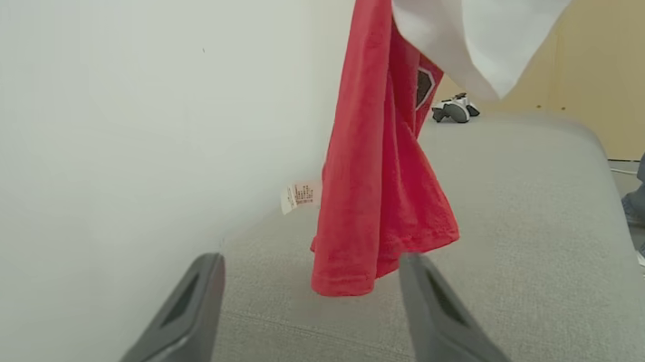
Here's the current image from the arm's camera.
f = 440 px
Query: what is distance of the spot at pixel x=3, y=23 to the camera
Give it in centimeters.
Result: Estimated at 58.7 centimeters.
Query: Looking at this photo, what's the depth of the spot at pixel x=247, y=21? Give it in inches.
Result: Close to 40.9 inches.
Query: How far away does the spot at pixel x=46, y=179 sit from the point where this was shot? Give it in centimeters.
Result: About 64.4 centimeters from the camera.
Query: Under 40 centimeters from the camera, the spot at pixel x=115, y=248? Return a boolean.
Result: false
